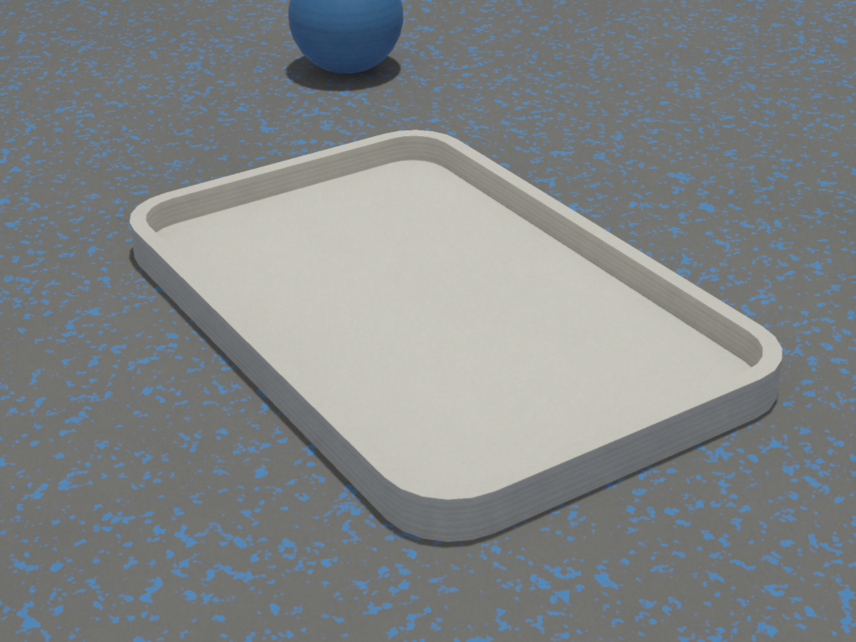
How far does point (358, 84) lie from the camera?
527 mm

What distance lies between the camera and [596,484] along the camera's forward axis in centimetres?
31.9

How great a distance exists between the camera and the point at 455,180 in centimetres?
44.9

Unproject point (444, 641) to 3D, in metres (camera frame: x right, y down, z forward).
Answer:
(0.003, 0.063, 0.279)

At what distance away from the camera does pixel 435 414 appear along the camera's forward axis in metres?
0.34

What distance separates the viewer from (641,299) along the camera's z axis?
0.39m

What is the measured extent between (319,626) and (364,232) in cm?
16.2

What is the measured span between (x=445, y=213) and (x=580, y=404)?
0.11 m

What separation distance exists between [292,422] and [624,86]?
9.27 inches

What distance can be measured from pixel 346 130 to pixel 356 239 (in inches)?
3.37

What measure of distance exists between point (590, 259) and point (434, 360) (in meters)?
0.07

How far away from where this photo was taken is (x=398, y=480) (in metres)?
0.30

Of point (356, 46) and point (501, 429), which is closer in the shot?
point (501, 429)

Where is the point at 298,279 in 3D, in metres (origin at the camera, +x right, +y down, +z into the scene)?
(-0.036, -0.012, 0.396)

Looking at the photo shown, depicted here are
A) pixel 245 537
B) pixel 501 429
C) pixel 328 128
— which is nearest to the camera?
pixel 245 537

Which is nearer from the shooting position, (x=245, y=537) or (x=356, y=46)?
(x=245, y=537)

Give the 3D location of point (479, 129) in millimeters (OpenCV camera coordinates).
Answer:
(18, -66, 490)

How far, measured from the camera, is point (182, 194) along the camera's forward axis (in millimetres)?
424

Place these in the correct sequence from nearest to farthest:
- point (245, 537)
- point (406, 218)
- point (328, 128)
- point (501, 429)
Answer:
point (245, 537), point (501, 429), point (406, 218), point (328, 128)

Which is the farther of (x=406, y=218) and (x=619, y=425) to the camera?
(x=406, y=218)

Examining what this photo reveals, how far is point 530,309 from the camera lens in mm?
381

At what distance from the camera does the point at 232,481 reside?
12.73 inches

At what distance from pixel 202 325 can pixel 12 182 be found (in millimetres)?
119
